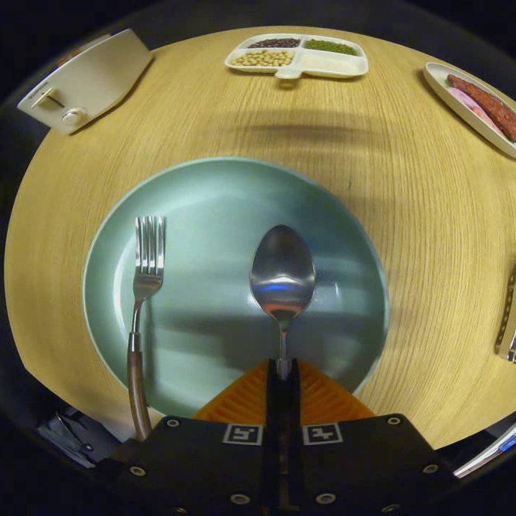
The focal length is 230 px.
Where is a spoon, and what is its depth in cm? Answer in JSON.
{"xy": [282, 273], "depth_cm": 13.6}
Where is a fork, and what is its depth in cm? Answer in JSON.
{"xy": [149, 224], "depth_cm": 14.5}
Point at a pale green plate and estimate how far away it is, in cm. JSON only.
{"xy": [222, 198], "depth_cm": 14.7}
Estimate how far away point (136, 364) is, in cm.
12.2
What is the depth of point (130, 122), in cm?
16.5
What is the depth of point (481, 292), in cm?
15.0
